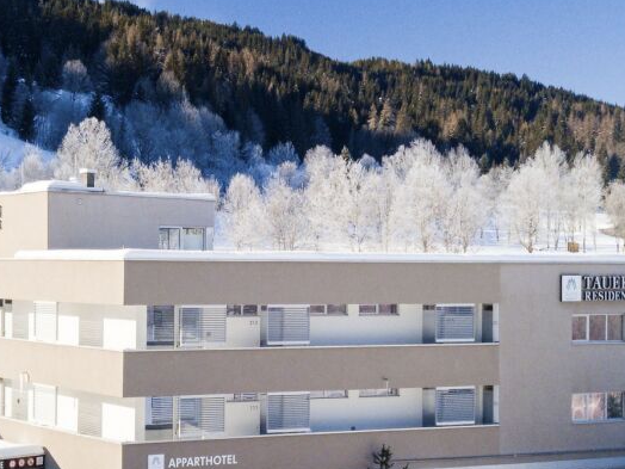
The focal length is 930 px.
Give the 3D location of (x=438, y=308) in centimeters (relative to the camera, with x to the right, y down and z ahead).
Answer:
(471, 280, 3524)

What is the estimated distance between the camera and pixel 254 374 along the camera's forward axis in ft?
106

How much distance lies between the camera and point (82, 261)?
32.0m

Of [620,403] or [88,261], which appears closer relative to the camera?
[88,261]

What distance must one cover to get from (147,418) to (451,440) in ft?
37.4

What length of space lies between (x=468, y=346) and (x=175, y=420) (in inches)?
444

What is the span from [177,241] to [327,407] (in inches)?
403

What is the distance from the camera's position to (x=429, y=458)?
113 feet

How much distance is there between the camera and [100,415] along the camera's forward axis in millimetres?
31675

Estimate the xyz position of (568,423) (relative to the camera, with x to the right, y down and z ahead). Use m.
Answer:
(9.90, 7.33, 36.64)

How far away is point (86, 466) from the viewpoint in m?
31.4

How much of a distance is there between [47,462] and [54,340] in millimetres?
4351

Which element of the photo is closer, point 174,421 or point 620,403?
point 174,421

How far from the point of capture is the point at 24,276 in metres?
34.6

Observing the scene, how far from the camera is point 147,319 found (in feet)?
102

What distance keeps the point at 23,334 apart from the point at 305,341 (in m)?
11.1

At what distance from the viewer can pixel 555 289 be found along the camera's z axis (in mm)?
36392

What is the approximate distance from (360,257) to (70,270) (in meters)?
10.3

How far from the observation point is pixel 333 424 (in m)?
33.7

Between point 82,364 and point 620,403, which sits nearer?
point 82,364

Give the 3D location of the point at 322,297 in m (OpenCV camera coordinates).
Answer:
(0.34, 2.27, 33.15)
